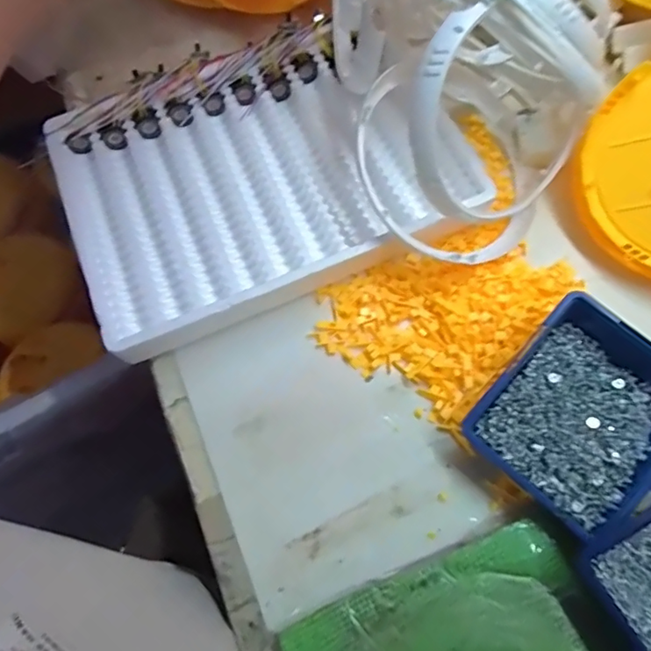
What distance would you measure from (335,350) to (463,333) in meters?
0.107

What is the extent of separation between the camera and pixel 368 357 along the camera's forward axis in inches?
17.83

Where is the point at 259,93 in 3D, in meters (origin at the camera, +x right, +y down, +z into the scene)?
(-0.065, -0.228, 0.518)

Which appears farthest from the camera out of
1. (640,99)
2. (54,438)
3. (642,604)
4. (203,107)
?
(54,438)

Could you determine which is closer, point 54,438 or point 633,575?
point 633,575

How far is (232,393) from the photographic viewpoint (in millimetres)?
451

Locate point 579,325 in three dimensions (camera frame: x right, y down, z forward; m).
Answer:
(0.199, 0.000, 0.423)

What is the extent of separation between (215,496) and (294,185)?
27.6cm

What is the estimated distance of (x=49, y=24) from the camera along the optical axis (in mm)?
548

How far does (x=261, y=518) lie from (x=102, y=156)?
0.362 m

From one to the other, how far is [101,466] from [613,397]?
0.534 m

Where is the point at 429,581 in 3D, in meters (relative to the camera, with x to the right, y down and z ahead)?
(0.074, 0.181, 0.396)

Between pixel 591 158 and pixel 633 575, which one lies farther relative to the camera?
pixel 591 158

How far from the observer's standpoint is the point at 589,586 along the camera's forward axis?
14.61 inches

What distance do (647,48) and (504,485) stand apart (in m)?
0.408

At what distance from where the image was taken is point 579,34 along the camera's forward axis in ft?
1.230

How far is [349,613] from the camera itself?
1.280ft

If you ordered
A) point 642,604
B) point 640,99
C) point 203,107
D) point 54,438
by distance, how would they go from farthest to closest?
point 54,438 → point 203,107 → point 640,99 → point 642,604

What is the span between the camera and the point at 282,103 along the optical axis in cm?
52.1

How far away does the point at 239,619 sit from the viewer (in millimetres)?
405

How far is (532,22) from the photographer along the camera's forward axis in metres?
0.359

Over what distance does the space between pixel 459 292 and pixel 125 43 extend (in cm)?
45.6

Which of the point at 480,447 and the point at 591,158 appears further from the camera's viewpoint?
the point at 591,158
